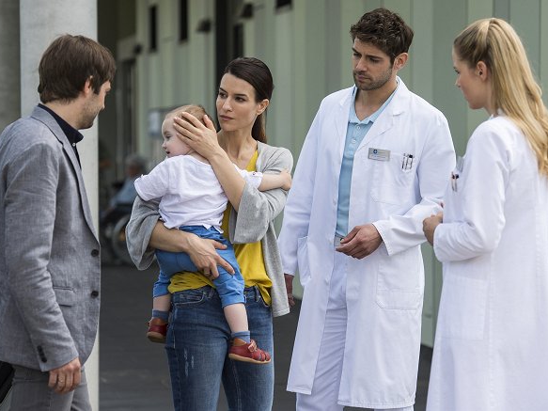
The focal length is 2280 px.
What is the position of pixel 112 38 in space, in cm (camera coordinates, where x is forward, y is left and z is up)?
(4865, 345, 357)

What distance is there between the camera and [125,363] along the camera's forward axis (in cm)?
1640

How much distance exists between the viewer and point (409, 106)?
883 cm

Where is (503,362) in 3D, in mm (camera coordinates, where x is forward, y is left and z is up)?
(7159, -719, -492)

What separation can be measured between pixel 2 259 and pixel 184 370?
1.10m

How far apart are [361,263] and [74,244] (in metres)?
2.16

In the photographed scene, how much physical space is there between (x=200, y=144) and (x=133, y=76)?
1502 inches

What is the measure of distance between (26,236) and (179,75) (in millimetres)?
28712

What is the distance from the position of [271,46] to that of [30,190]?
1903 centimetres

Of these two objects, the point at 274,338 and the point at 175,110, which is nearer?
the point at 175,110

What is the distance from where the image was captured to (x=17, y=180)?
6542mm

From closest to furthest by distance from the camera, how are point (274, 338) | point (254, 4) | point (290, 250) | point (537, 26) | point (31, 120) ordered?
1. point (31, 120)
2. point (290, 250)
3. point (537, 26)
4. point (274, 338)
5. point (254, 4)

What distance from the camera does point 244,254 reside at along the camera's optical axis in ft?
26.0

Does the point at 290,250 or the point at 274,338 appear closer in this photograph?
the point at 290,250

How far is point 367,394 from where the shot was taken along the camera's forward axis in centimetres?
867

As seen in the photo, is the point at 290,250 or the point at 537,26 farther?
the point at 537,26

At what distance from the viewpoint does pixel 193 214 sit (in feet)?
25.1

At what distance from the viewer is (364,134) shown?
889 cm

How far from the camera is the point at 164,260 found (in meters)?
7.76

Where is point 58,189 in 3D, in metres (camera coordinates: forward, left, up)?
(6.77, 0.64, 0.05)

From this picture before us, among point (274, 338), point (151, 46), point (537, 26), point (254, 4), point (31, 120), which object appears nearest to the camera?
point (31, 120)

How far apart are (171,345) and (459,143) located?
8.66m

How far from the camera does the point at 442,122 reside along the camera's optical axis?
878cm
